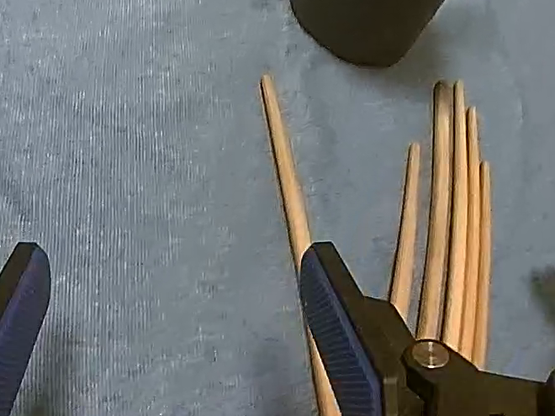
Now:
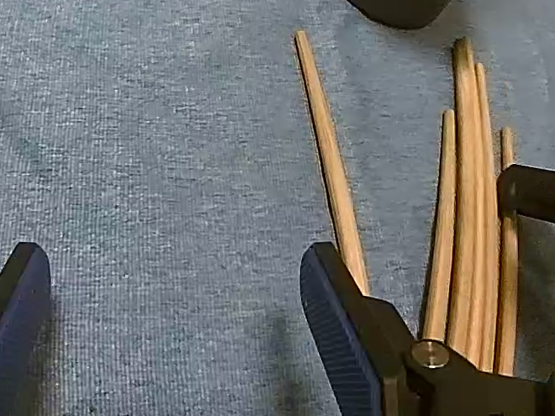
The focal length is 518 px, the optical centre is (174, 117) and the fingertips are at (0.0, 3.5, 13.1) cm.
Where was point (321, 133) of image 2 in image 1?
[283, 172]
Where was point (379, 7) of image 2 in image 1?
[345, 47]
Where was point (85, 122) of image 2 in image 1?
[62, 166]
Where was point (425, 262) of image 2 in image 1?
[385, 291]
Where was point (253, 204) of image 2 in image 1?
[216, 240]
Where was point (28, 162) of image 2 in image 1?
[11, 202]
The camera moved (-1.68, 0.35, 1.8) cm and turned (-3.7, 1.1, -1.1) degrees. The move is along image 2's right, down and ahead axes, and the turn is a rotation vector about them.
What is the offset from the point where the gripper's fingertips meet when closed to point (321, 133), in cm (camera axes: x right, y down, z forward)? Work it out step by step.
In image 1: (283, 172)
Lens distortion: small
Corrected for the turn = (283, 172) rotated by (3.7, -1.1, 1.1) degrees = (271, 140)
Shift in x = 271 − 321 = -50 px
Pixels from centre = 271 − 174 = 97 px
Depth = (focal length × move right − pixels from centre × move ahead) / shift = (518 × (-1.68) − 97 × 1.8) / (-50) = (-870.24 − 174.6) / (-50) = -1044.84 / (-50) = 20.9 cm
Right of the camera ≈ 6.1 cm
Down from the camera ≈ 0.7 cm
From the fingertips = (right, down, depth) − fingertips = (6.1, 0.7, 20.9) − (0.0, 3.5, 13.1) = (6.1, -2.8, 7.8) cm
Between the fingers? no
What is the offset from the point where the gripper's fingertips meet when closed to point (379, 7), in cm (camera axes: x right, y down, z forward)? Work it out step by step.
In image 1: (345, 47)
Lens distortion: too large to triangulate
Estimated depth ≈ 23.6 cm
Right of the camera ≈ 10.1 cm
Down from the camera ≈ -5.4 cm
From the fingertips = (right, down, depth) − fingertips = (10.1, -5.4, 23.6) − (0.0, 3.5, 13.1) = (10.1, -8.9, 10.5) cm
Between the fingers? no
